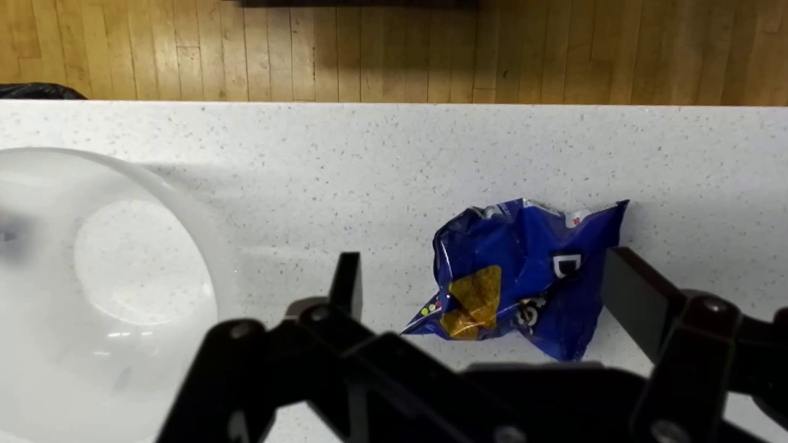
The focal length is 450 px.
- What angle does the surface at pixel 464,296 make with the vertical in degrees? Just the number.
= 73
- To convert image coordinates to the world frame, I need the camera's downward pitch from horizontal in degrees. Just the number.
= 76
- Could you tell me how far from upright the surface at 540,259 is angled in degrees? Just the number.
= 41
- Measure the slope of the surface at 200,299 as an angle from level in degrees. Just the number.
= 0
